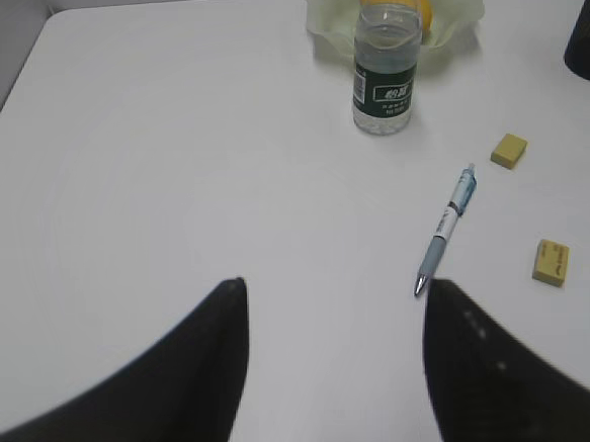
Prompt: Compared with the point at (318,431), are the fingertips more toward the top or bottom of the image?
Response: The fingertips are closer to the top edge than the point at (318,431).

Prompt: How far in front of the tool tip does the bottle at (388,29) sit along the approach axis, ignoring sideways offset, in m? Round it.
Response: About 0.34 m.

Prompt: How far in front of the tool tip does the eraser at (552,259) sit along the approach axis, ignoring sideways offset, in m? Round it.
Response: About 0.24 m.

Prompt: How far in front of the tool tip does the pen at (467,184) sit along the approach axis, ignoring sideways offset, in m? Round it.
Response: About 0.32 m.

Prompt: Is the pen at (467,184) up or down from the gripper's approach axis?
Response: It's down in the gripper's frame.

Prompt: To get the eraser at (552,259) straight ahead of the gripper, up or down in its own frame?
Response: Shift down.

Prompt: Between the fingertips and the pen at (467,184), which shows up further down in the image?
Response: In the image, the fingertips appear further down.

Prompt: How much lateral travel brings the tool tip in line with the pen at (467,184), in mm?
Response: 124 mm right, approximately.

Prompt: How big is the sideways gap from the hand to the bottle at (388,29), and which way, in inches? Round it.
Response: Should be 2 in right.

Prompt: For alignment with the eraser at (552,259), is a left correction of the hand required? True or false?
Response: False

